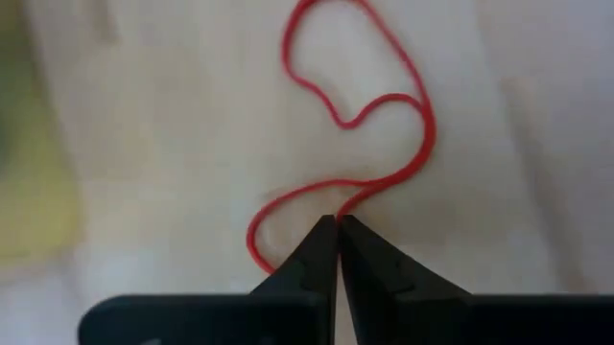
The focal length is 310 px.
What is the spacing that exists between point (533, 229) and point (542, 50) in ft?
0.134

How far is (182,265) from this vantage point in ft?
0.333

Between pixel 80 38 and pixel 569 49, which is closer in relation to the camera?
pixel 569 49

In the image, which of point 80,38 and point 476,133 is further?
point 80,38

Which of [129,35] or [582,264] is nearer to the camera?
[582,264]

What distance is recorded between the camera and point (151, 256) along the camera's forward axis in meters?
0.105

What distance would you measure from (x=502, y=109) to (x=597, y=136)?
0.020 metres

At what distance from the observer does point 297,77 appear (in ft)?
0.275

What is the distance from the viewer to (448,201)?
7.8 cm

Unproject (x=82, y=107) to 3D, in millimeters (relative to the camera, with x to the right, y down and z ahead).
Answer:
(-78, -23, 105)

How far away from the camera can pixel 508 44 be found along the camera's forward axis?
0.070m

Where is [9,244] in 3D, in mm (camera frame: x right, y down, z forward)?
(-119, 27, 122)

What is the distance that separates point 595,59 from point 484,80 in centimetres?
2.2

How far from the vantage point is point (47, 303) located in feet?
0.397

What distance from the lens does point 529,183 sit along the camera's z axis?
7.2 centimetres

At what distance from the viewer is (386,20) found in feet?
0.251

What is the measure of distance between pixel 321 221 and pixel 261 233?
1.9 centimetres

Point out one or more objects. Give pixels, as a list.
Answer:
- thin red band [361,117]
